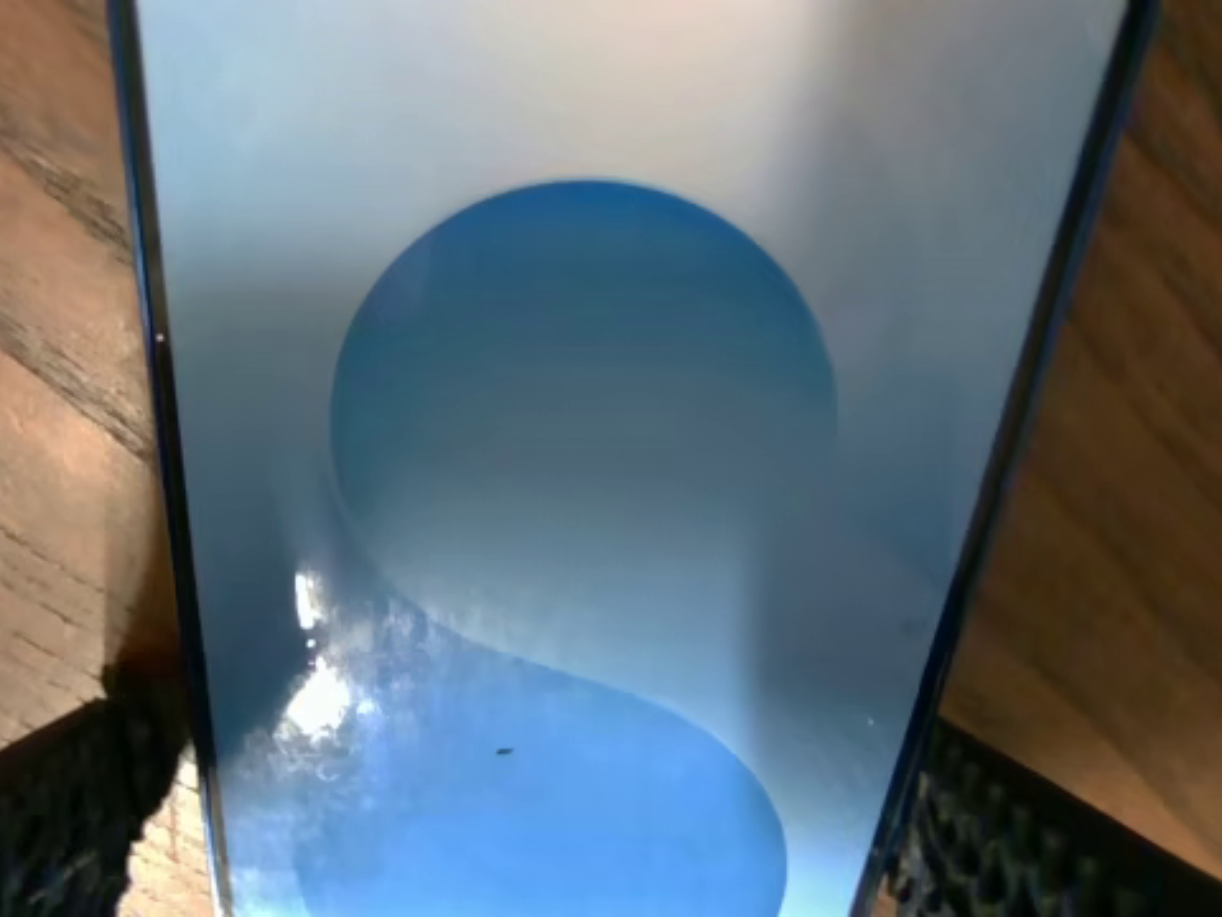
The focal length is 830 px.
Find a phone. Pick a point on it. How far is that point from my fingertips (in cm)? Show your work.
Where the fingertips would meet: pixel (510, 752), depth: about 9.5 cm
Phone: pixel (604, 263), depth: about 6.8 cm
Ahead = object depth - fingertip depth = 6.8 - 9.5 = -2.7 cm
Right of the fingertips: about 0.8 cm
Down from the fingertips: about -5.0 cm
Total distance = sqrt(ahead^2 + right^2 + down^2) = sqrt((-2.7)^2 + 0.8^2 + (-5.0)^2) = 5.7 cm
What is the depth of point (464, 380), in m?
0.07
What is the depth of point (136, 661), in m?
0.09
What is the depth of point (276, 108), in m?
0.07
